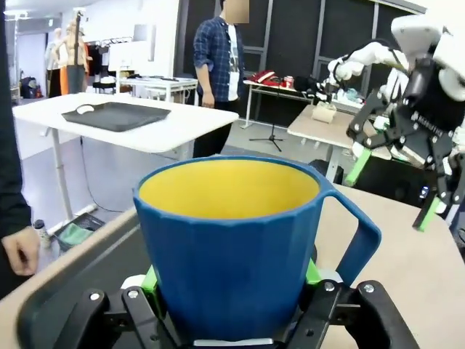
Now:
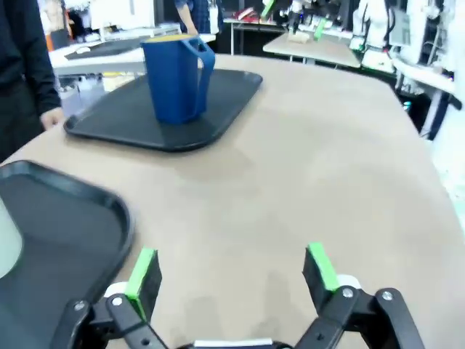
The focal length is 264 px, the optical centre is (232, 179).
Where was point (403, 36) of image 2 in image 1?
hidden
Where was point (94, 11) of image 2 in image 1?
[113, 52]
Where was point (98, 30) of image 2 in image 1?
[114, 73]
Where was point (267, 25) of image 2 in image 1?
[287, 90]
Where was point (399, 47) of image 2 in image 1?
hidden
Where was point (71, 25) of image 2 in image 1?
[89, 61]
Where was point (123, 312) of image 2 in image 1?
on the gripper
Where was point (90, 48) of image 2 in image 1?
[94, 107]
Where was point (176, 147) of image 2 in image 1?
out of view
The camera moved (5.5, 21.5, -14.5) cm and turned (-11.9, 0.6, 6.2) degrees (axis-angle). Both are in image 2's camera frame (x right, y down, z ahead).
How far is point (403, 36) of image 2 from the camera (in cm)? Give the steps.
In image 1: hidden, so can't triangulate
Depth ≈ 202.2 cm
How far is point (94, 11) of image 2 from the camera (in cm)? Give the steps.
In image 1: (113, 52)
Lens distortion: too large to triangulate
Depth ≈ 305.2 cm
